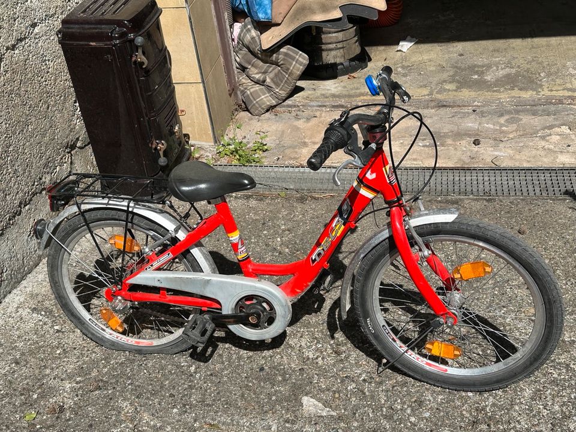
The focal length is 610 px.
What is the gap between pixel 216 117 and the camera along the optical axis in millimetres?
5258

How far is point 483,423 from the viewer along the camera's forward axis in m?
2.81

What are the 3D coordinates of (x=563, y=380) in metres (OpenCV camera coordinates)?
(1.34, 0.80, 2.96)

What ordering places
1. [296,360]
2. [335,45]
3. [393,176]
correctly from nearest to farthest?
[393,176] → [296,360] → [335,45]

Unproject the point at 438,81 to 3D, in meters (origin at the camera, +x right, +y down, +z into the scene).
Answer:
(1.46, -1.31, 5.89)

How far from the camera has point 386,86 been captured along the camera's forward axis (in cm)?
254

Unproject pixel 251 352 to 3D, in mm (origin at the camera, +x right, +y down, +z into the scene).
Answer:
(-201, 744, 3312)

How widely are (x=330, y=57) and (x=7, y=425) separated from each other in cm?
438

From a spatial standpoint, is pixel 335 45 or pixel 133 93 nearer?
pixel 133 93

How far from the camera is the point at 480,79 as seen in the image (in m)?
5.82

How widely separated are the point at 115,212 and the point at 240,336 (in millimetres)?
933

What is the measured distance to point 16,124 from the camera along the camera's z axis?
12.3ft

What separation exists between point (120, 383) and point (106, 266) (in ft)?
2.04

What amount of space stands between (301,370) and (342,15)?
3.53 m

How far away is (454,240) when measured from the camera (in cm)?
268

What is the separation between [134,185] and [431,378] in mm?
2509

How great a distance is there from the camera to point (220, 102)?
532cm

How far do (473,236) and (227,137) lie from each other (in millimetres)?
3146

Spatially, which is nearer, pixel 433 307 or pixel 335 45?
pixel 433 307

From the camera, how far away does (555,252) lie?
374 cm

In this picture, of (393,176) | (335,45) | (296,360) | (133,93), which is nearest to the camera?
(393,176)

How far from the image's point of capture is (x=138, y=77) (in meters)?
3.94

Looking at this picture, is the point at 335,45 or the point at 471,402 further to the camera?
the point at 335,45
